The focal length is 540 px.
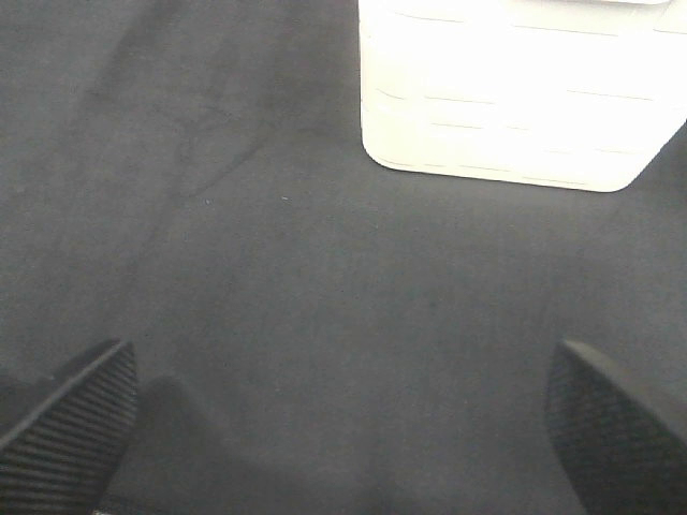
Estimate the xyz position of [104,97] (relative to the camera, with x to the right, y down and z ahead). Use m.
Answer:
(-0.191, -0.114, 0.433)

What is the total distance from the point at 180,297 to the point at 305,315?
0.081 meters

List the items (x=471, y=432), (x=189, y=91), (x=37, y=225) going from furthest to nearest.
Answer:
(x=189, y=91) → (x=37, y=225) → (x=471, y=432)

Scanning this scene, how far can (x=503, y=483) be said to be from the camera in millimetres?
298

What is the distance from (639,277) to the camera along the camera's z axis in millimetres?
375

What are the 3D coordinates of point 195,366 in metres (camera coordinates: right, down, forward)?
(-0.089, 0.077, 0.325)

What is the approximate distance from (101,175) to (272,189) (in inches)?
4.85

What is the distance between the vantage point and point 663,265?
381mm

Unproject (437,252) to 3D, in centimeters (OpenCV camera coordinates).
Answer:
(6.6, 1.0, 37.7)

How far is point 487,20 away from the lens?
295mm

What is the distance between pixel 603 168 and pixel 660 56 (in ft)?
0.336

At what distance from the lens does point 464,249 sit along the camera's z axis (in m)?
0.380

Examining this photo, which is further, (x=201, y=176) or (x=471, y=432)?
(x=201, y=176)

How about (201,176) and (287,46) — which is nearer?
(201,176)

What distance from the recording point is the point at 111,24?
18.88 inches

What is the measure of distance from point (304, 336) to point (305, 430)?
0.057m

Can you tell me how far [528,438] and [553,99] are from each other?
8.08 inches

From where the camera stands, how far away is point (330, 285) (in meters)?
0.359

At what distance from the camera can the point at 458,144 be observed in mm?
384

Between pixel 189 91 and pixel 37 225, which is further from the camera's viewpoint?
pixel 189 91

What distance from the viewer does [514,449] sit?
0.308 metres

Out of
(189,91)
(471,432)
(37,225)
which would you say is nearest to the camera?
(471,432)

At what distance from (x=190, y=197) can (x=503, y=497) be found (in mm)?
277
